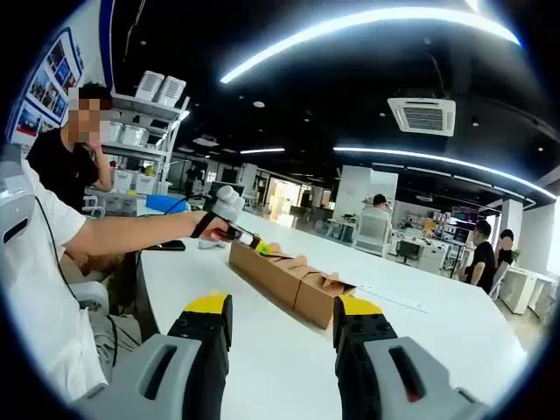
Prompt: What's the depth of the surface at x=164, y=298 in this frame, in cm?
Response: Approx. 29.3 cm

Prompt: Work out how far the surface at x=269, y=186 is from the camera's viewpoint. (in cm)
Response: Approx. 524.4 cm

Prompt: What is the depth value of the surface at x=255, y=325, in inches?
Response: Approx. 11.9 in

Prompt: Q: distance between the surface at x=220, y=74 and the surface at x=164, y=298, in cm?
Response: Approx. 317.8 cm

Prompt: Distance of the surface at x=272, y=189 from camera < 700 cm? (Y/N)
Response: Y

